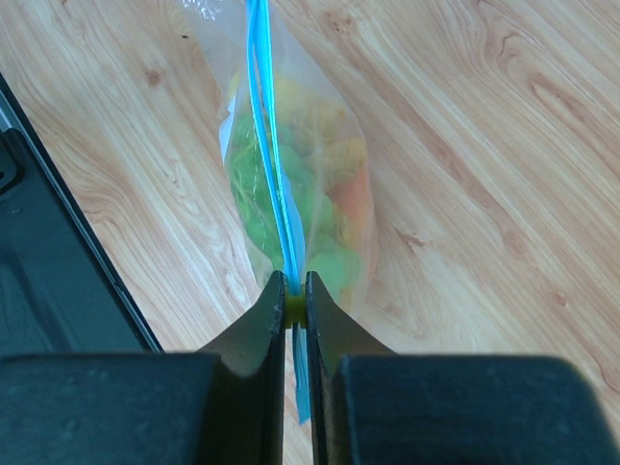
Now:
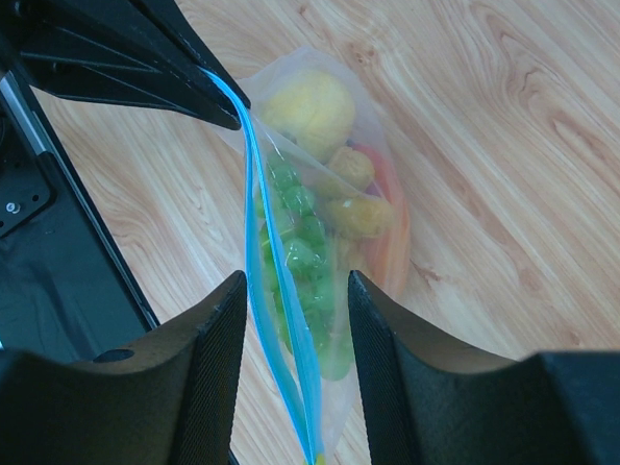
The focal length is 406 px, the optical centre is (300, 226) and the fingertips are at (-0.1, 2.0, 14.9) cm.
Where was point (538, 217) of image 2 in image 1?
[520, 179]
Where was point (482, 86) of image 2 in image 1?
[461, 51]
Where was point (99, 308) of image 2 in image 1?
[70, 288]
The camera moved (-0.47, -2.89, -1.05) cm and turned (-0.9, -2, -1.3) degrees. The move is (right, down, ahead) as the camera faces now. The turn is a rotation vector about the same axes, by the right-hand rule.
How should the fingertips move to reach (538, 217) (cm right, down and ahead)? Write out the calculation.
Match in image 1: (520, 179)
Lens distortion: small
Corrected for the turn = (520, 179) rotated by (0.9, 2, 1.3) degrees = (540, 177)
Shift in y = 177 - 217 = -40 px
Pixels from centre = 177 - 226 = -49 px
Depth = (focal length * move down - pixels from centre * move ahead) / shift = (406 * (-2.89) - (-49) * (-1.05)) / (-40) = (-1173.34 - 51.45) / (-40) = -1224.79 / (-40) = 30.6 cm
Right of the camera ≈ 18.2 cm
Down from the camera ≈ -0.7 cm
Offset = (right, down, depth) - fingertips = (18.2, -0.7, 30.6) - (-0.1, 2.0, 14.9) = (18.3, -2.7, 15.7) cm
Between the fingers? no
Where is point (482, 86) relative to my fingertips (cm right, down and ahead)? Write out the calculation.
Match in image 1: (461, 51)
Lens distortion: small
Corrected for the turn = (461, 51) rotated by (0.9, 2, 1.3) degrees = (483, 45)
Shift in y = 45 - 86 = -41 px
Pixels from centre = 45 - 226 = -181 px
Depth = (focal length * move down - pixels from centre * move ahead) / shift = (406 * (-2.89) - (-181) * (-1.05)) / (-41) = (-1173.34 - 190.05) / (-41) = -1363.39 / (-41) = 33.3 cm
Right of the camera ≈ 15.1 cm
Down from the camera ≈ -11.7 cm
Offset = (right, down, depth) - fingertips = (15.1, -11.7, 33.3) - (-0.1, 2.0, 14.9) = (15.2, -13.7, 18.4) cm
Between the fingers? no
